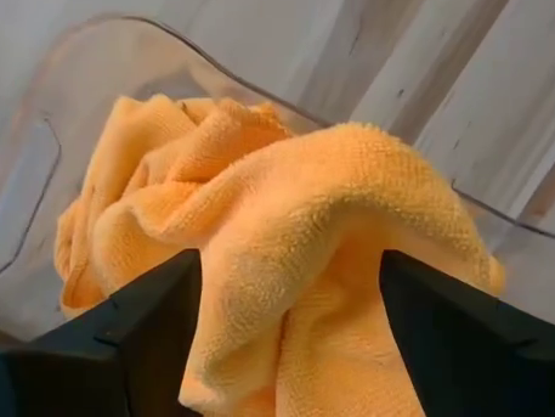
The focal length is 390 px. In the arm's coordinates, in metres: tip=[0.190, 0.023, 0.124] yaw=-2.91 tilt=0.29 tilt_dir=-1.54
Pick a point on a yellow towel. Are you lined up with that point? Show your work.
Yellow towel: pixel (182, 159)
Going straight down, the gripper lands at: (292, 262)
Offset right in the picture ≈ -0.039 m
Offset up in the picture ≈ 0.033 m
Picture right, in the arm's axes = (cos(yaw), sin(yaw)) = (cos(-2.91), sin(-2.91)) = (-0.973, -0.230)
Picture up, in the arm's axes = (-sin(yaw), cos(yaw)) = (0.230, -0.973)
Move = offset right × picture right + offset up × picture up = -0.039 × (-0.973, -0.230) + 0.033 × (0.230, -0.973) = (0.046, -0.023) m
Target = tip + move = (0.190, 0.023) + (0.046, -0.023) = (0.236, 0.000) m
Distance to move = √(0.046² + (-0.023)²) = 0.051 m
Lined up (within 0.02 m)? 0.051 ≥ 0.02, so no
